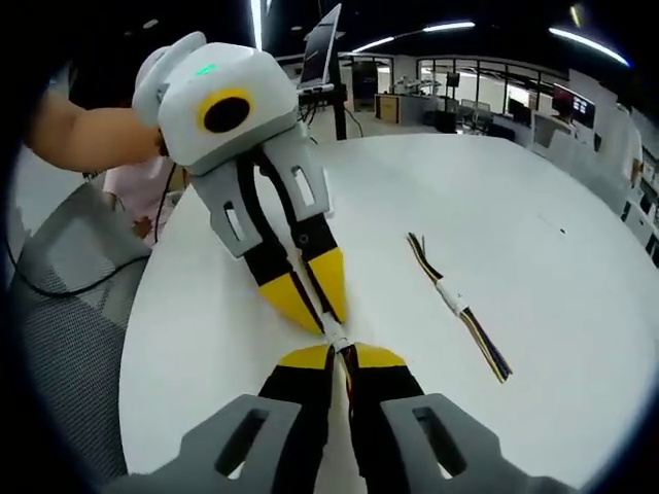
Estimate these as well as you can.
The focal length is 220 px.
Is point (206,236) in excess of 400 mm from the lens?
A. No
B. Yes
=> A
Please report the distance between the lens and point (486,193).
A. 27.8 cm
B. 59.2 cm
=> A
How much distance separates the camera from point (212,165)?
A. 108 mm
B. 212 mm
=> A
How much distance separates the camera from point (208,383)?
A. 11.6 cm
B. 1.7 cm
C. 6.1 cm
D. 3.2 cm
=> A
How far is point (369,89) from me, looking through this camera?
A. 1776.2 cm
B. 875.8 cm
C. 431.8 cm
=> C
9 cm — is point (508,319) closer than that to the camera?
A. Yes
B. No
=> B
